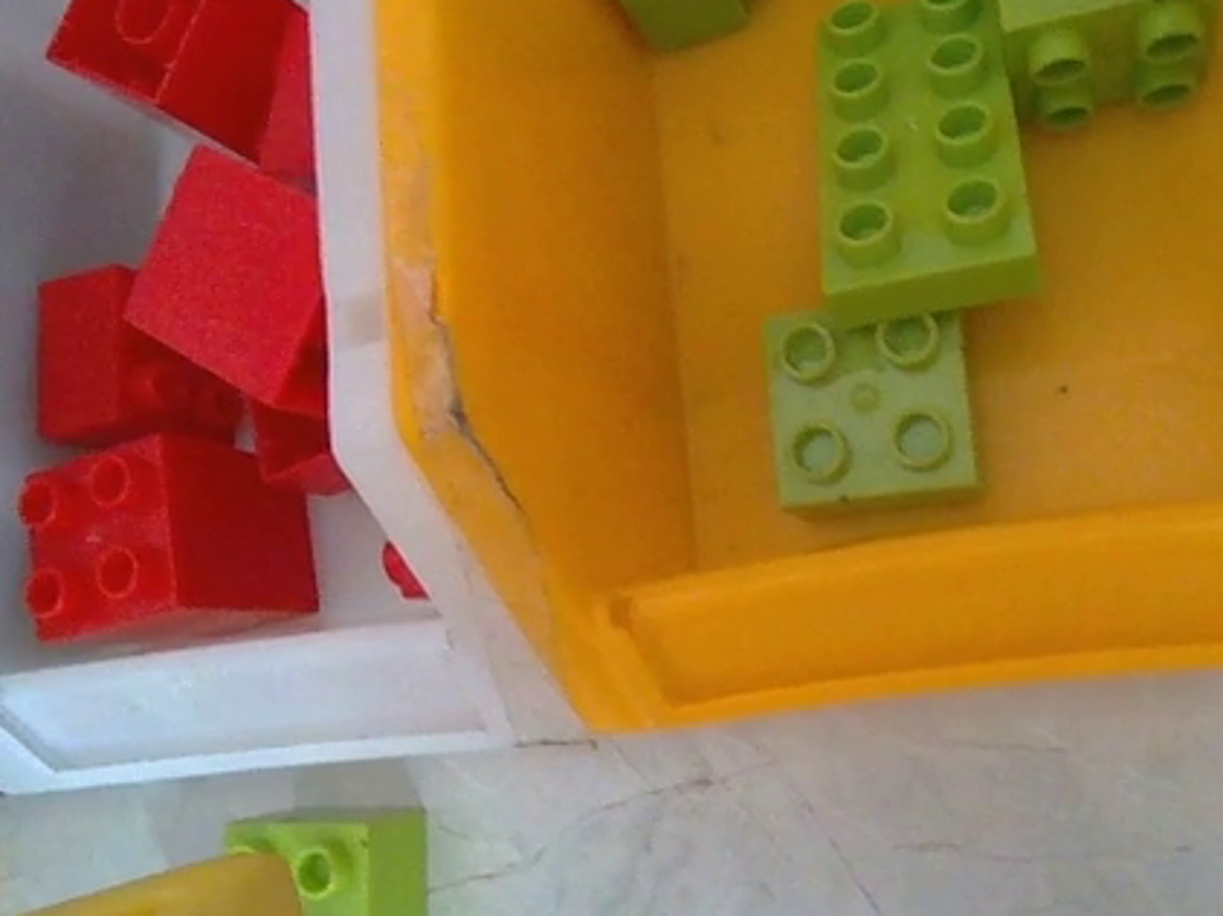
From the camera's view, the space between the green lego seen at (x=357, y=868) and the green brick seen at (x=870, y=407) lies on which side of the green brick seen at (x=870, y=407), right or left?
Left.
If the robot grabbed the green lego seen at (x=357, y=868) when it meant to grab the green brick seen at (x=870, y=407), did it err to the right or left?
Left.
